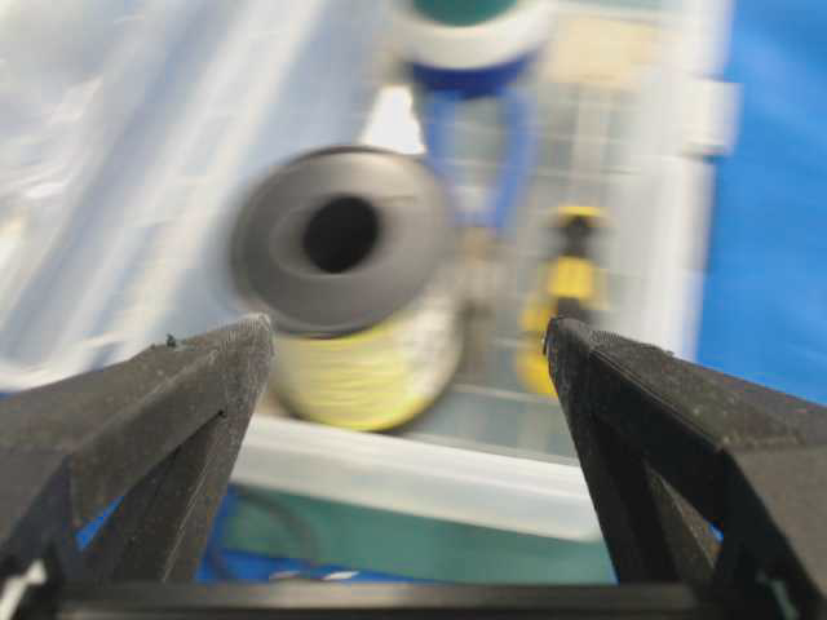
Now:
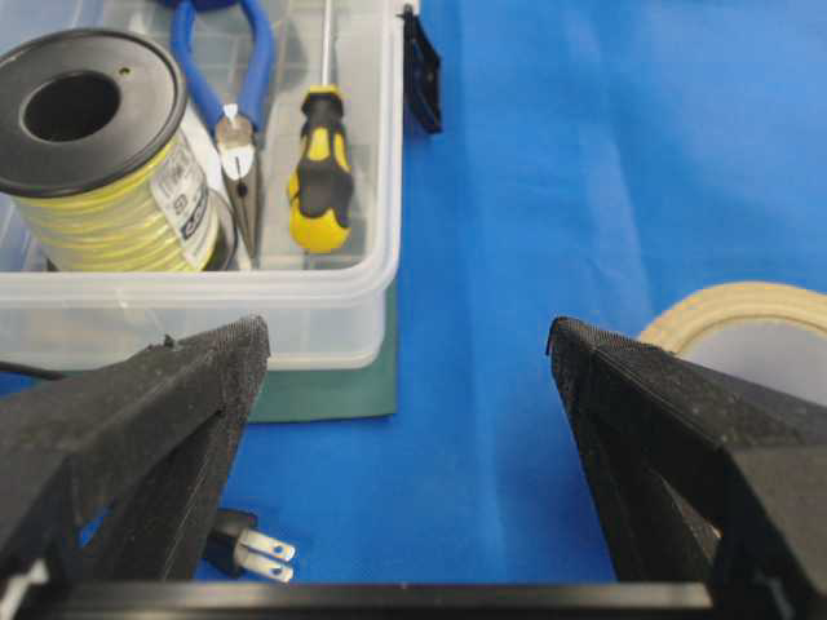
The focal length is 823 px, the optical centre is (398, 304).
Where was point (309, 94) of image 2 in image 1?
[567, 215]
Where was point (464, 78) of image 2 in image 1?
[734, 206]
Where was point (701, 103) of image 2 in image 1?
out of view
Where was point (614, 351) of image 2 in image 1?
on the gripper
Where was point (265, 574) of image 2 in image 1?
out of view
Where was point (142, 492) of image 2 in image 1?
on the gripper
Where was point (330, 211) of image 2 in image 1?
hidden
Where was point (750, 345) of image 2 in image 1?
out of view
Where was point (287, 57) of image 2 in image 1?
[538, 159]
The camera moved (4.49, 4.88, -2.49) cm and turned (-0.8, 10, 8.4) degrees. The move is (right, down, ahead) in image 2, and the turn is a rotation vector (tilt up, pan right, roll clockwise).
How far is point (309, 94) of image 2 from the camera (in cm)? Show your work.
Match in image 1: (567, 215)
Lens distortion: small
With the camera's turn undone = (567, 215) rotated by (0.8, -10, -8.4) degrees = (406, 192)
Disparity in y = 192 - 94 = 98 px
Pixels from centre = 192 - 304 = -112 px
Depth = (focal length · move down - pixels from centre · move ahead) / disparity = (823 · 4.88 - (-112) · (-2.49)) / 98 = (4016.24 - 278.88) / 98 = 3737.36 / 98 = 38.1 cm
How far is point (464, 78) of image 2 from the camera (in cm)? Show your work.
Match in image 1: (734, 206)
Lens distortion: small
With the camera's turn undone = (734, 206) rotated by (0.8, -10, -8.4) degrees = (560, 164)
Disparity in x = 560 - 464 = 96 px
Pixels from centre = 560 - 398 = 162 px
Depth = (focal length · move right - pixels from centre · move ahead) / disparity = (823 · 4.49 - 162 · (-2.49)) / 96 = (3695.27 - (-403.38)) / 96 = 4098.65 / 96 = 42.7 cm
